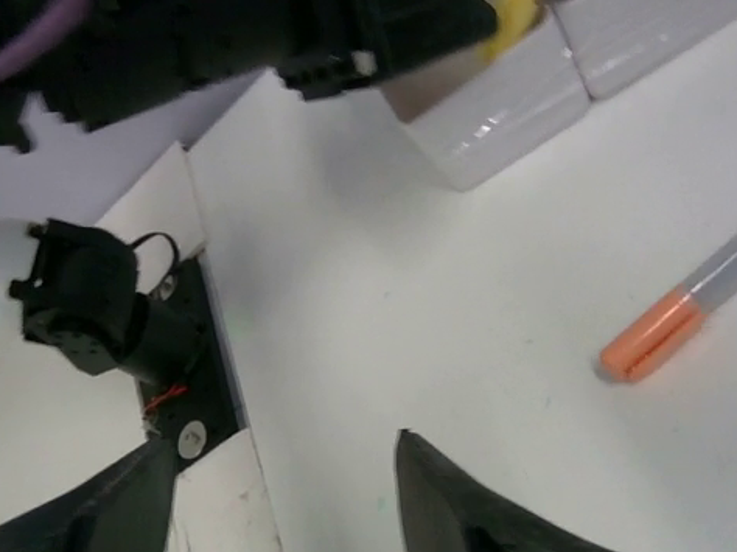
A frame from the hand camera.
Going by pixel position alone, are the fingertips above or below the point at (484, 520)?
above
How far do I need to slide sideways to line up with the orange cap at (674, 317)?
right by 17.1 cm
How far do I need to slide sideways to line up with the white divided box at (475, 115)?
right by 10.1 cm
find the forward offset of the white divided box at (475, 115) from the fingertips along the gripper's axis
~24.7 cm
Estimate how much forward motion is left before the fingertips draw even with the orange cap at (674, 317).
~11.1 cm
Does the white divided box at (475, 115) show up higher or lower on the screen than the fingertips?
higher
